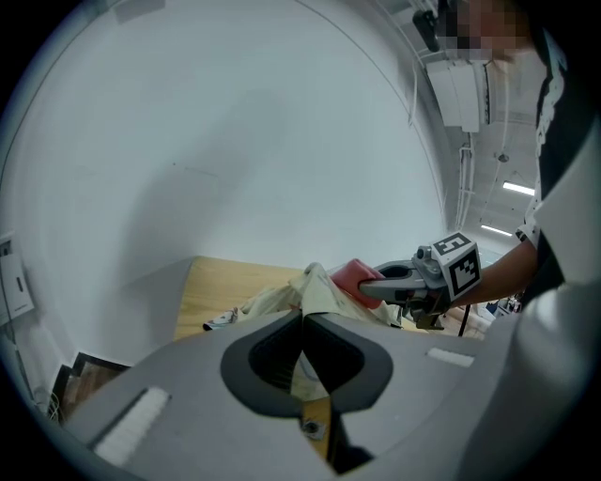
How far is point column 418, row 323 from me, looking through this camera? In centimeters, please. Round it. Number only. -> 18
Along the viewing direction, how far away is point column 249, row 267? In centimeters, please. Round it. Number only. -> 45
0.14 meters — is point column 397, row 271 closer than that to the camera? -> Nope
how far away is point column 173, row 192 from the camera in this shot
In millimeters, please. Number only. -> 307
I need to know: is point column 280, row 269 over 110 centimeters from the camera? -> Nope
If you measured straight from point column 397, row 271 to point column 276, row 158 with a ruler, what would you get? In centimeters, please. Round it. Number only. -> 47
